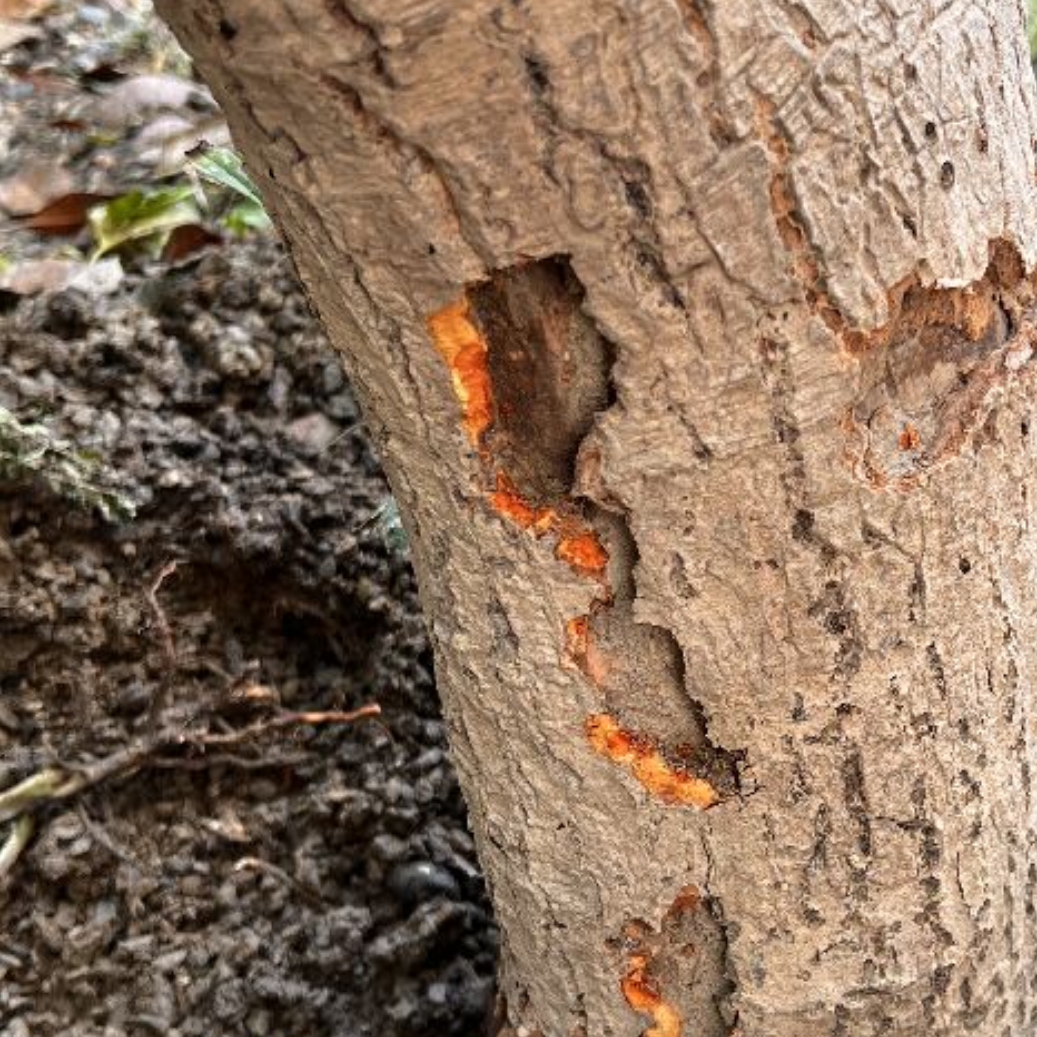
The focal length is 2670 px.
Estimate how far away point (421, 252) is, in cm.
53.4
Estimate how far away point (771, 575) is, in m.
0.580
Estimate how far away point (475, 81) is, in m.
0.504
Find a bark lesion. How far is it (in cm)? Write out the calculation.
Location: (575, 512)
Edge pixels: (488, 277), (679, 804)
Size in the image = √((679 - 488)² + (804 - 277)²) = 561 px
Actual size ≈ 12.1 cm
Depth = focal length · actual size / size in the image = 2670 · 12.1 / 561 = 57.6 cm
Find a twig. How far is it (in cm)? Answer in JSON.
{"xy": [127, 762], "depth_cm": 79.6}
